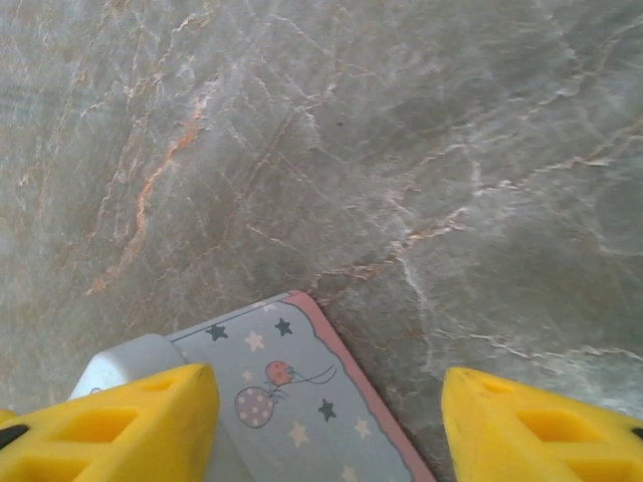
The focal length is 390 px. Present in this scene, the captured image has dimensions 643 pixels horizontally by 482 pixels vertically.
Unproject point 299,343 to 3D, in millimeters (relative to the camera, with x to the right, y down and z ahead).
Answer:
(-9, 35, 131)

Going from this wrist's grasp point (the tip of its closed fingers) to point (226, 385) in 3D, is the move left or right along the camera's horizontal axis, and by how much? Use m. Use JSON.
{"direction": "left", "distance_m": 0.028}

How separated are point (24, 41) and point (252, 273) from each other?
259mm

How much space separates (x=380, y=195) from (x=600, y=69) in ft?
0.219

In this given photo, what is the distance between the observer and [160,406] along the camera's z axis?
0.237ft

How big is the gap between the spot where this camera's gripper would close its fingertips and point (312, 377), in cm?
3.2

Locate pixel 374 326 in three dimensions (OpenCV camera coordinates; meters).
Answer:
(0.017, 0.032, 0.141)

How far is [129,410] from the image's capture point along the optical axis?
7.2cm

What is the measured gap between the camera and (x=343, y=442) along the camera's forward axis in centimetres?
11.6

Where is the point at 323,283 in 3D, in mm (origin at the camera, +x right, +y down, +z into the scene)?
(-1, 18, 152)

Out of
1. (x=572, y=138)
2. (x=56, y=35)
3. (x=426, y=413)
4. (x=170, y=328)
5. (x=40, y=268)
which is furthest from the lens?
(x=40, y=268)

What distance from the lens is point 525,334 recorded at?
11.2 cm

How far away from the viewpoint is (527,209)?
0.352 ft

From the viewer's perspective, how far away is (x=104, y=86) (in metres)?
0.223

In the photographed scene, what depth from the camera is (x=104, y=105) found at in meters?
0.225

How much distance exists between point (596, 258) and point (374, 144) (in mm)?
72

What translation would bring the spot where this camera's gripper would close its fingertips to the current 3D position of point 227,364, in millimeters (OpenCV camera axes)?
(-28, 1, 18)

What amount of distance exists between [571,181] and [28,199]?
36.7 centimetres

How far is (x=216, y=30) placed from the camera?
6.53 inches

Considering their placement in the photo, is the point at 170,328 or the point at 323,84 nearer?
the point at 323,84

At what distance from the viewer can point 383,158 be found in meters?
0.130

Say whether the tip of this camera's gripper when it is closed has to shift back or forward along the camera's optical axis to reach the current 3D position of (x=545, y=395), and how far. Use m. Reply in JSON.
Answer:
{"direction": "back", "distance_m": 0.018}

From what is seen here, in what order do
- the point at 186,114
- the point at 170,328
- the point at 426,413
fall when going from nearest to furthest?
the point at 426,413 < the point at 186,114 < the point at 170,328

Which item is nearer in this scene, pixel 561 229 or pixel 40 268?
pixel 561 229

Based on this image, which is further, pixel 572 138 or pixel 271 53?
pixel 271 53

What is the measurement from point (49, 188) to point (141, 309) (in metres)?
0.132
